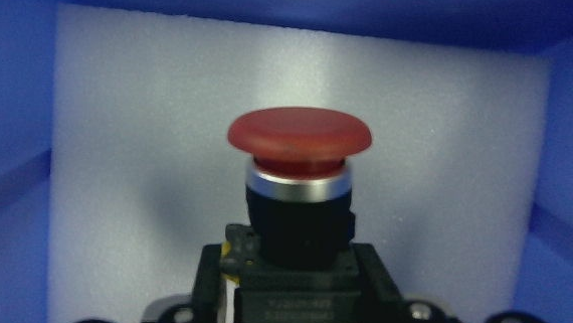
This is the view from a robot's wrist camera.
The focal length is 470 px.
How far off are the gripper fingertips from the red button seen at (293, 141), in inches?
2.3
